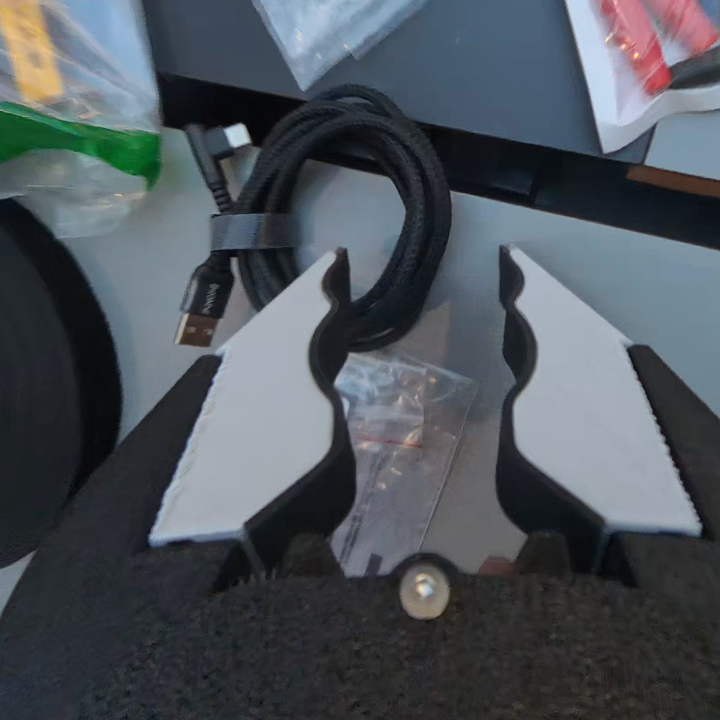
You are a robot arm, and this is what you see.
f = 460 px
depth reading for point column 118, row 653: 5.9 cm
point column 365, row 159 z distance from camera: 16.2 cm
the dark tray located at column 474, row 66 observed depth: 13.6 cm
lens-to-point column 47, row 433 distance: 22.0 cm
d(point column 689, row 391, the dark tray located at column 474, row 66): 12.1 cm
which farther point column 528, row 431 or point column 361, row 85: Point column 361, row 85
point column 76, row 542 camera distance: 7.0 cm
